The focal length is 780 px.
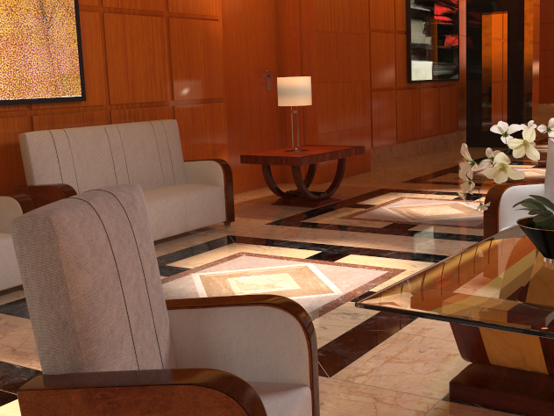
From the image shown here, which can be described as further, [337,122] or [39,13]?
[337,122]

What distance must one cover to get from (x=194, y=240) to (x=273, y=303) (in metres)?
3.99

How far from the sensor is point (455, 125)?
13147 mm

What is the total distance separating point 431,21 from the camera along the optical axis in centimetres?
1194

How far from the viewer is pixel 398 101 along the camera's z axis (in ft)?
36.8

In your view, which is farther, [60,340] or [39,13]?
[39,13]

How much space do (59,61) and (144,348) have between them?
4.44 meters

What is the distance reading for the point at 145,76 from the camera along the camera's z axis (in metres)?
6.92

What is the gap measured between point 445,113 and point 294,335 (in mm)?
10994

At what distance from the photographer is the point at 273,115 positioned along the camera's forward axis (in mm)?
9255

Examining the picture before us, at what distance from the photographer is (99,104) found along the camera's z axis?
650 centimetres

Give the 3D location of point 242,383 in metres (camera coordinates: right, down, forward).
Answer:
(-0.08, 0.40, 1.77)

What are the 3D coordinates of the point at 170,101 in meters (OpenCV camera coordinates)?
(-0.98, -0.99, 7.24)

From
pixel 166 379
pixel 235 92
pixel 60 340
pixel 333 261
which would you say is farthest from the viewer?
pixel 235 92

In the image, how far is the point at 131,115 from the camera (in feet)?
22.3

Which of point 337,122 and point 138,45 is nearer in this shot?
point 138,45

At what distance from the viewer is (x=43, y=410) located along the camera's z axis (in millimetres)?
1796

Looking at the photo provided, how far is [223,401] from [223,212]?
502 centimetres

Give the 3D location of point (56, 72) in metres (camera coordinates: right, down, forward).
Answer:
(-1.69, -1.04, 6.05)

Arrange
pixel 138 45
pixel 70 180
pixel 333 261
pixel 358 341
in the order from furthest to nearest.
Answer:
pixel 138 45, pixel 70 180, pixel 333 261, pixel 358 341

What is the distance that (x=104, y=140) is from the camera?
6142mm

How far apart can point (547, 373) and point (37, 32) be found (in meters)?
4.54

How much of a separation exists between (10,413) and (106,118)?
3.83 meters
